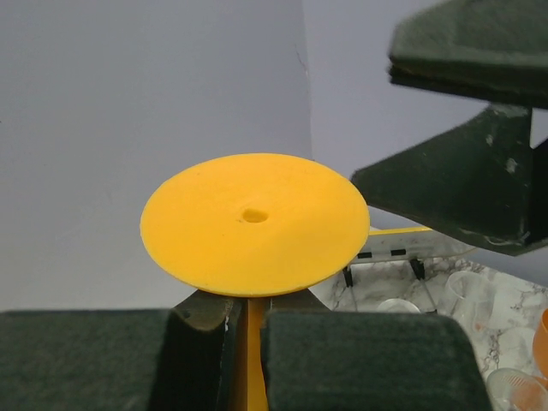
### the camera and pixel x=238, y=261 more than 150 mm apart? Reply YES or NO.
NO

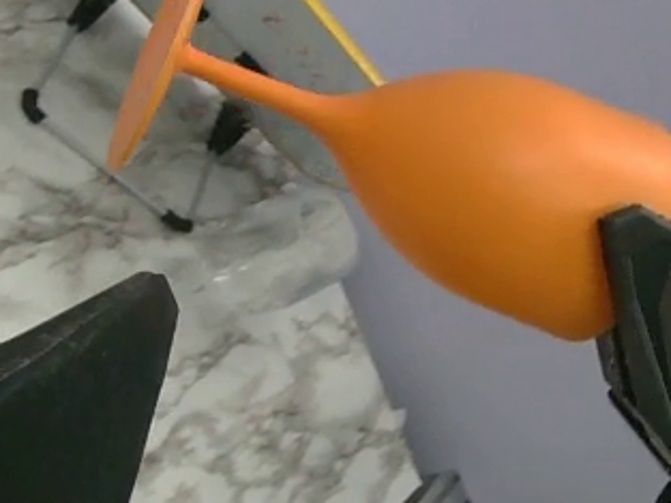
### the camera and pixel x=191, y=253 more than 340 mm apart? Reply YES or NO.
YES

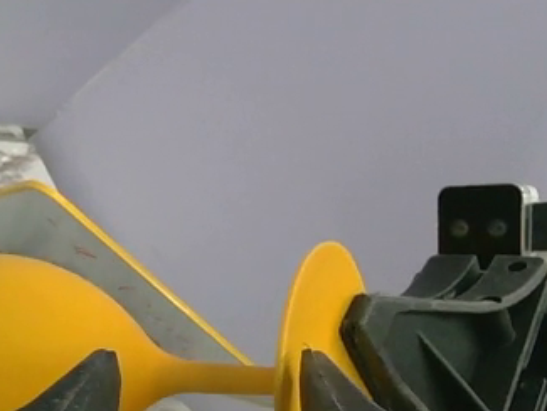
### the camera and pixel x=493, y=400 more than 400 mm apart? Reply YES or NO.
NO

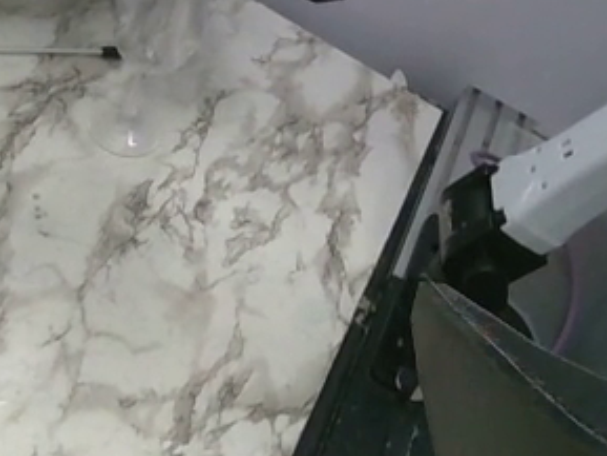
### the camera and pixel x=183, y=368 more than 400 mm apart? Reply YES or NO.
YES

